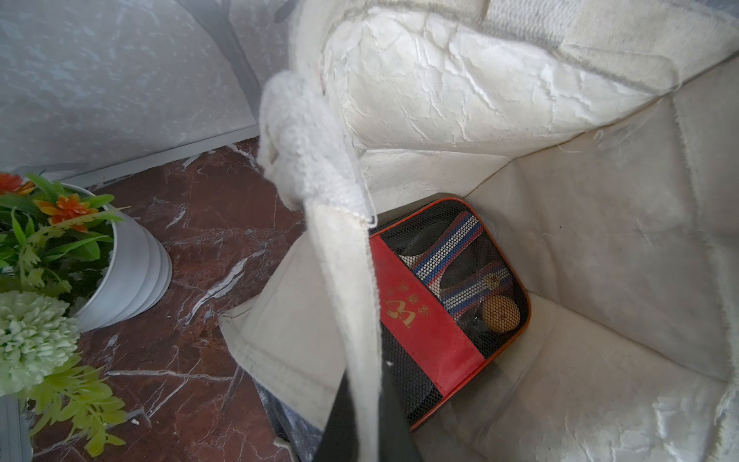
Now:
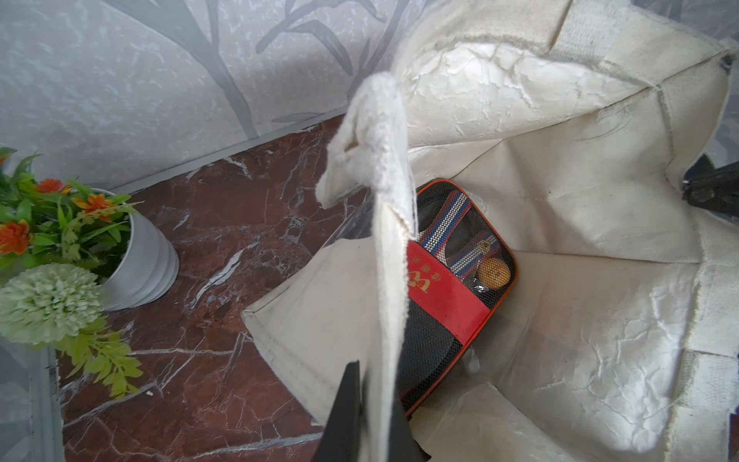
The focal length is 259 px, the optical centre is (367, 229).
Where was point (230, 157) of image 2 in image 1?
[235, 145]
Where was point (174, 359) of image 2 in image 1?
[165, 383]
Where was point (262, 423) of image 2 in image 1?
[264, 461]
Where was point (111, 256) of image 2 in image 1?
[89, 271]
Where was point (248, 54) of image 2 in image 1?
[265, 23]
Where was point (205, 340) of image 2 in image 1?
[201, 363]
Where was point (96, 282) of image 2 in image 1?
[66, 316]
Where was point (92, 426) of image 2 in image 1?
[68, 457]
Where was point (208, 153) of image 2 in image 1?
[210, 136]
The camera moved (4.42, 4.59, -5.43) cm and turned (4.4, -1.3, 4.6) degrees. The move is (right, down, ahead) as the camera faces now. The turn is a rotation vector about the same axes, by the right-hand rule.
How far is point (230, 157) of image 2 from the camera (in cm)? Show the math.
Same point in image 1: (235, 145)
Lens distortion: small
With the camera's turn undone = (235, 145) rotated by (-4.4, 1.3, -4.6) degrees = (240, 177)
Disparity in y = 177 - 157 = 20 px
Pixels from centre = 177 - 229 = -52 px
Depth = (focal length * move down - pixels from centre * move ahead) / disparity = (259 * 4.59 - (-52) * (-5.43)) / 20 = (1188.81 - 282.36) / 20 = 906.45 / 20 = 45.3 cm
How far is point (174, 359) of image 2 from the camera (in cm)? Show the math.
Same point in image 1: (165, 383)
Lens distortion: small, but non-square pixels can throw off triangulation
Depth: about 34.6 cm
